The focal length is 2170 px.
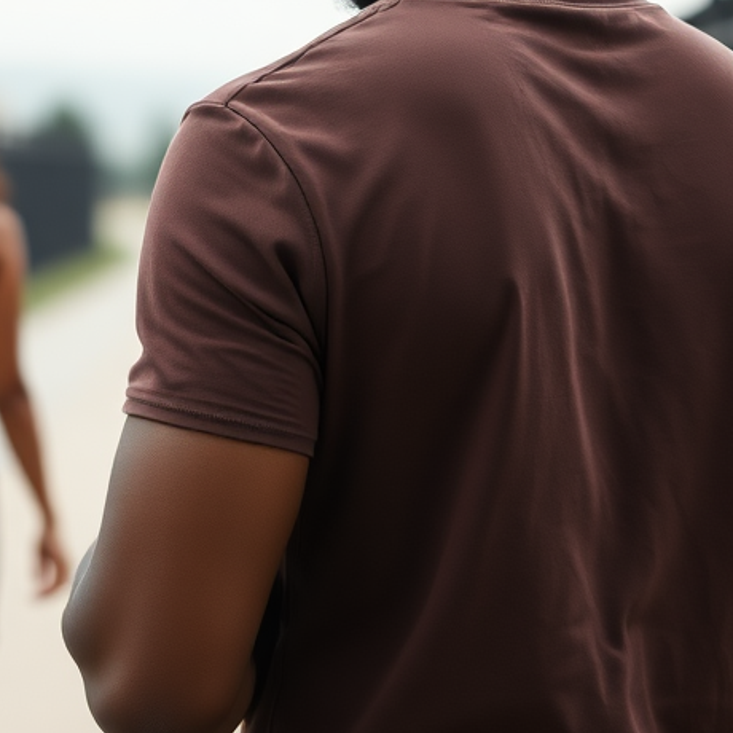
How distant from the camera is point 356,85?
1.48 meters

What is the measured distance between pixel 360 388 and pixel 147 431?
0.15m

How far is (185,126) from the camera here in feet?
4.89

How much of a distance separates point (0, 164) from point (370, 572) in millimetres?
27215

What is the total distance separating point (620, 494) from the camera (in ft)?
5.10

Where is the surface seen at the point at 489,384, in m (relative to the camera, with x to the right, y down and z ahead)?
(0.08, 0.01, 1.47)

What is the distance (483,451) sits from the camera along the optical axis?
1.48 metres

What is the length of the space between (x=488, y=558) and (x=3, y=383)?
3455 millimetres

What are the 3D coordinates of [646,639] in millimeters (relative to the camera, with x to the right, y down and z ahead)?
(201, 197, 1584)

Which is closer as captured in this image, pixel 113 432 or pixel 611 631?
pixel 611 631

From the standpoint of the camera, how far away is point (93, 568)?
151cm

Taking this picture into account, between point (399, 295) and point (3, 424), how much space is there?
369 cm

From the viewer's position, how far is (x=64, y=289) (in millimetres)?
29721

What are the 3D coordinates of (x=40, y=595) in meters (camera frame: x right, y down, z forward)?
(-0.74, 0.52, 4.93)

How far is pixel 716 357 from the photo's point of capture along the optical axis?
1.58 meters

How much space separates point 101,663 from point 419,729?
224 mm

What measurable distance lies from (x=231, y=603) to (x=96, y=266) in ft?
115

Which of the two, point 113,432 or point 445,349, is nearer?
point 445,349

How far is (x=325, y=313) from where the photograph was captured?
1451mm

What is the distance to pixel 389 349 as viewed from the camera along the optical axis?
4.78ft
